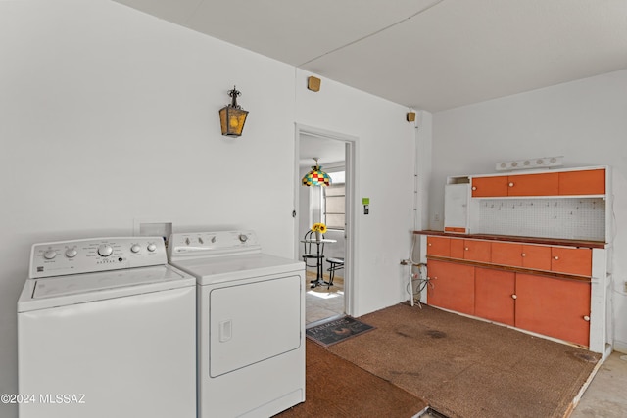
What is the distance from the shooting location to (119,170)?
2.20 meters

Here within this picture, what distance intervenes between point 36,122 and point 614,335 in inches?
197

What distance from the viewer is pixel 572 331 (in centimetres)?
306

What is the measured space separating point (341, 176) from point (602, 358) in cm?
511

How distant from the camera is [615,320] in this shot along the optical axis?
3172 millimetres

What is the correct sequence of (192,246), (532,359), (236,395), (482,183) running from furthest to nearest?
(482,183), (532,359), (192,246), (236,395)

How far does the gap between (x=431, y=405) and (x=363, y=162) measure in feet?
8.20

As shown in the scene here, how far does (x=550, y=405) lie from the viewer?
2.12 m

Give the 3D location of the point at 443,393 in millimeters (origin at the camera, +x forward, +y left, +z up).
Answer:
(2268, -900, -1277)

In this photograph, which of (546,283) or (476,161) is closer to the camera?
(546,283)

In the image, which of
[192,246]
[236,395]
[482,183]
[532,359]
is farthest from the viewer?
[482,183]

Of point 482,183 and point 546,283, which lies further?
point 482,183

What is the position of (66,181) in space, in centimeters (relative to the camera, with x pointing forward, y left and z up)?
(202, 153, 17)

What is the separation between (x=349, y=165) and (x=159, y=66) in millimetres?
2179

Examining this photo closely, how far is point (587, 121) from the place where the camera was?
3.37 metres

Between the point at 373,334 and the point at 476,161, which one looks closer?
the point at 373,334

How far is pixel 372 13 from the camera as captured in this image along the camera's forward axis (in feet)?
7.43

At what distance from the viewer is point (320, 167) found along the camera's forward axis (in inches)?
276

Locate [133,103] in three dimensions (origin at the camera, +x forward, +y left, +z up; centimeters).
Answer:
(225, 124, 73)

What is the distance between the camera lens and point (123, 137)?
2213 mm

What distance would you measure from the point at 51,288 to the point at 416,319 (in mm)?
3374

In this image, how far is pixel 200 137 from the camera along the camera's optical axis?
2.54 m

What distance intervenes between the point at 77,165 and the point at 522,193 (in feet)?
13.1
